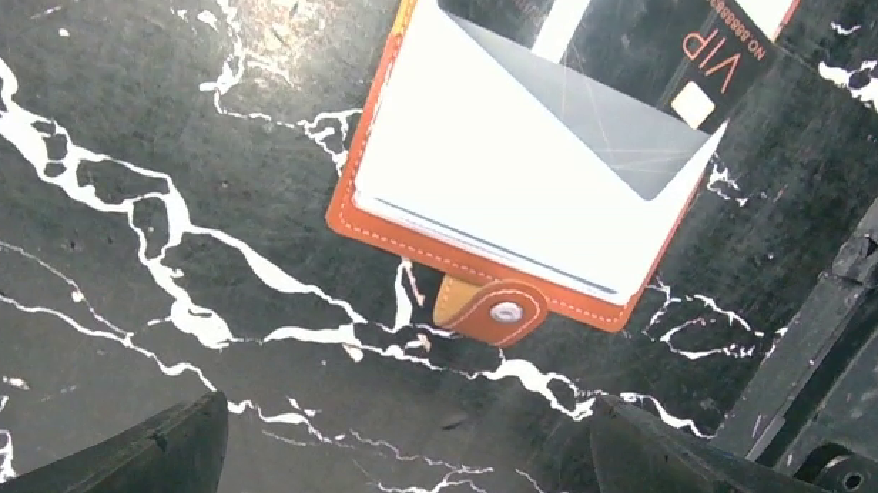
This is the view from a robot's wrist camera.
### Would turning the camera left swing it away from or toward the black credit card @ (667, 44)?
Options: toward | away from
away from

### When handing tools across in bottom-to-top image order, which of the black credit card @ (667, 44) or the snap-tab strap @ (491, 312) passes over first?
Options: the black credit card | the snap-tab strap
the snap-tab strap

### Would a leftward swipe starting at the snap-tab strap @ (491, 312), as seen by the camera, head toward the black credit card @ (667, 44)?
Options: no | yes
no

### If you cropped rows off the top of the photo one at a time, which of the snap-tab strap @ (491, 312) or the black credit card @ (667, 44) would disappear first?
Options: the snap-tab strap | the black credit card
the black credit card

